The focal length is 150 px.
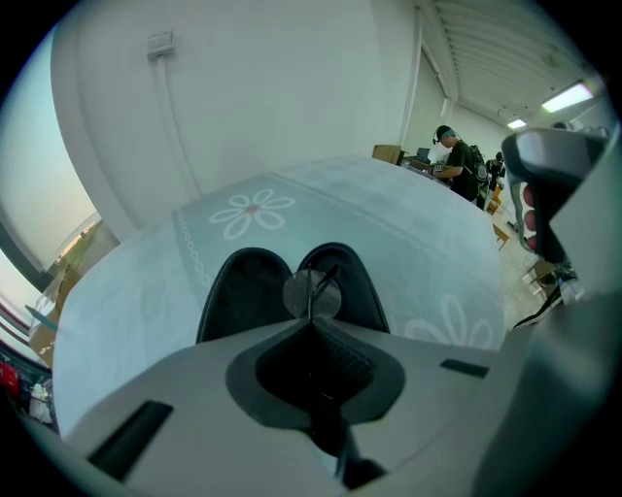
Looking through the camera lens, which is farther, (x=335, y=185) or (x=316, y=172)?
(x=316, y=172)

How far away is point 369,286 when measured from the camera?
10.1 cm

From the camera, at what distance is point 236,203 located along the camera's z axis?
0.27 meters

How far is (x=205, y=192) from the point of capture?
48.5 centimetres

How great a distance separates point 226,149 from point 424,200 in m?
0.66

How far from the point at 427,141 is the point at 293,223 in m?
3.93

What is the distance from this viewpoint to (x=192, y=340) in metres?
0.11

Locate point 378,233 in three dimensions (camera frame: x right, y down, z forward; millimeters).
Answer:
(104, -21, 211)

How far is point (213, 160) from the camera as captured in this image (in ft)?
1.44

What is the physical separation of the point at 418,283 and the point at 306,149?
76.7 cm

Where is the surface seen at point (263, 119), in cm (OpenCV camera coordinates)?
(-18.3, -50.6, 45.8)

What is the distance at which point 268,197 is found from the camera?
283 millimetres

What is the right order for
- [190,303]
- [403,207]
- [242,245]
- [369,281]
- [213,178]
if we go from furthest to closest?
[213,178] → [403,207] → [242,245] → [190,303] → [369,281]

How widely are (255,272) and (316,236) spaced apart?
10.4cm

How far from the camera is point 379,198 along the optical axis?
28.7cm

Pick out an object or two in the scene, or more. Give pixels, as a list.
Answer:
- glasses (313, 291)
- person (453, 154)

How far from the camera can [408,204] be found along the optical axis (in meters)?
0.28

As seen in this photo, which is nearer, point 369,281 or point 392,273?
point 369,281
